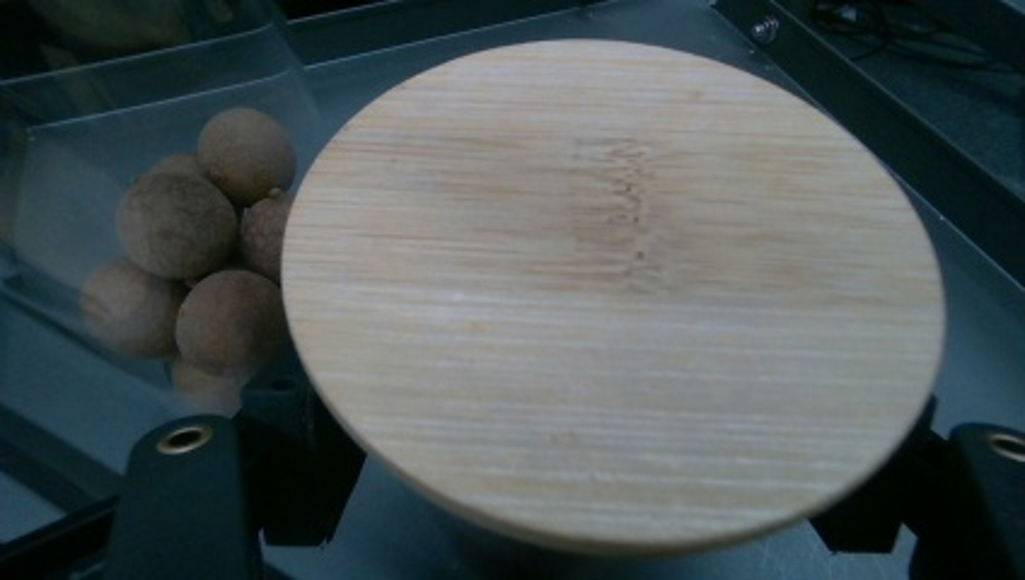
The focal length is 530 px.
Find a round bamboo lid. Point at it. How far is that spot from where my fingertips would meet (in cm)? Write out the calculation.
Where the fingertips would meet: pixel (553, 320), depth: about 11.2 cm
Round bamboo lid: pixel (617, 283), depth: about 6.2 cm
Forward = object depth - fingertip depth = 6.2 - 11.2 = -5.0 cm
Right of the fingertips: about 0.4 cm
Down from the fingertips: about -0.7 cm
Total distance = sqrt(forward^2 + right^2 + down^2) = sqrt((-5.0)^2 + 0.4^2 + (-0.7)^2) = 5.1 cm
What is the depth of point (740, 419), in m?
0.053
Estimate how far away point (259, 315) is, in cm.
10.3
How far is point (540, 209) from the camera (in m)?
0.068
